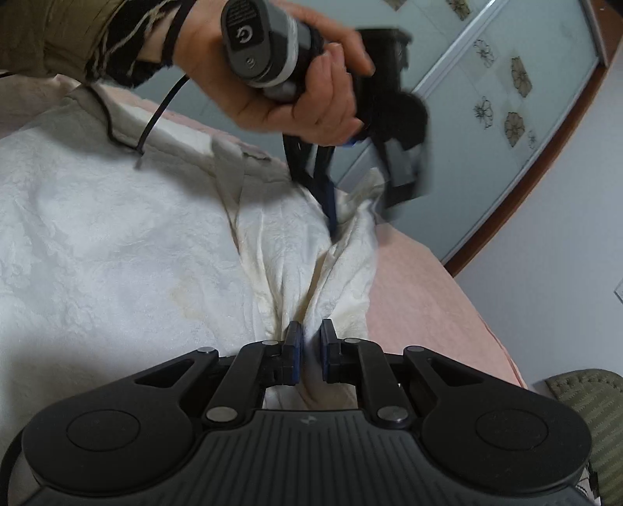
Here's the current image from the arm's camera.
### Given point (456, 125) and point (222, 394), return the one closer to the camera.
point (222, 394)

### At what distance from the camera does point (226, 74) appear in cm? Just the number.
16.9

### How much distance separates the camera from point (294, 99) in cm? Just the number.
17.9

